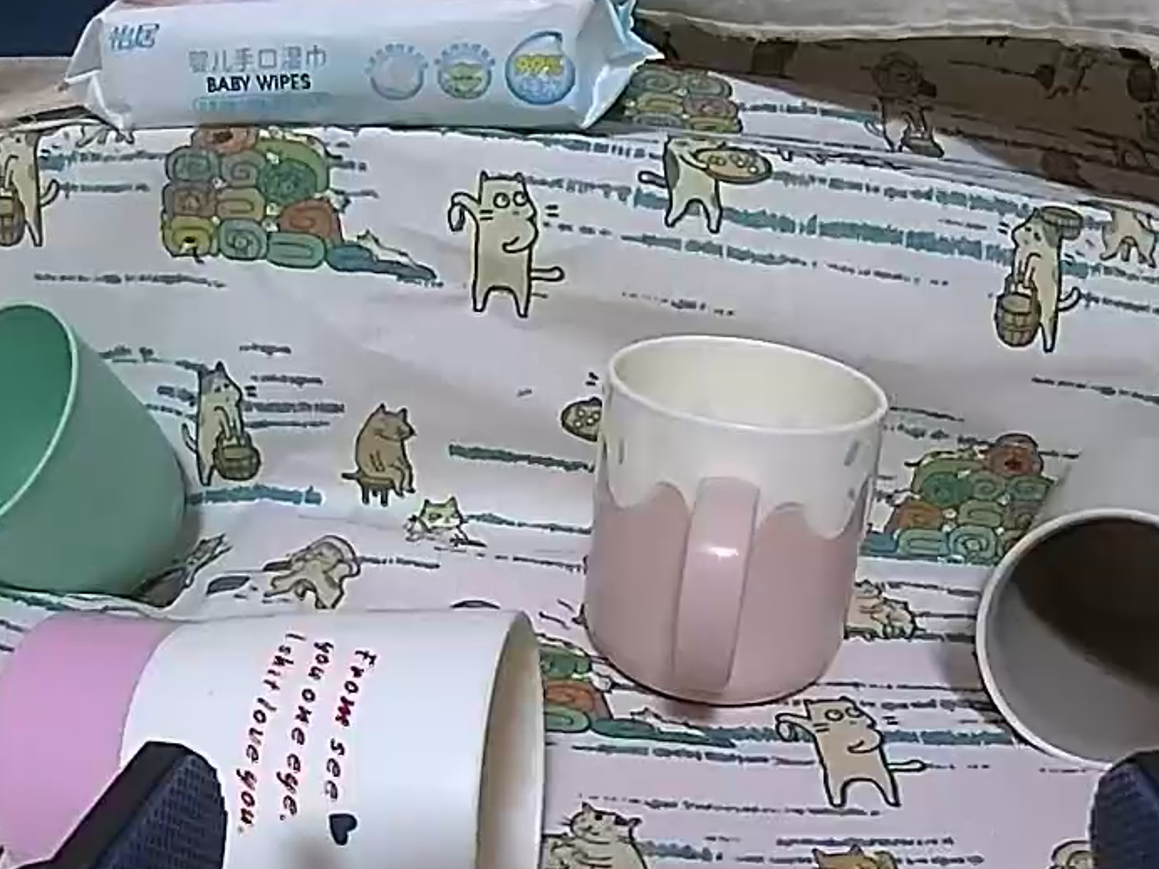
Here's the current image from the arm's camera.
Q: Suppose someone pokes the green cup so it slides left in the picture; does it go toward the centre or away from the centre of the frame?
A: Away from the centre.
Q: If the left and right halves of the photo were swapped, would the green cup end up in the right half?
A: Yes.
